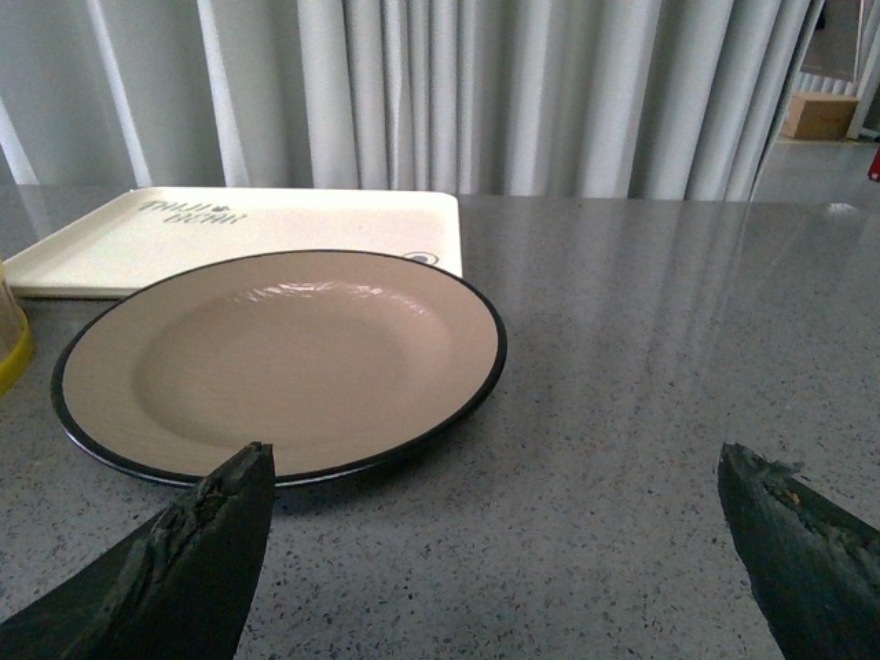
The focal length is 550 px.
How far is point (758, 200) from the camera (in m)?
0.710
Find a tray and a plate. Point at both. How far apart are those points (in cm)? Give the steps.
Tray: at (151, 234), depth ~ 55.6 cm
Plate: at (337, 358), depth ~ 33.4 cm
Difference across the image ~ 26.0 cm
Depth difference = 55.6 - 33.4 = 22.2 cm
Distance = sqrt(difference across the image**2 + depth difference**2) = sqrt(26.0**2 + 22.2**2) = 34.2 cm
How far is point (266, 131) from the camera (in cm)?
67.9
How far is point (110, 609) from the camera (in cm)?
6.1
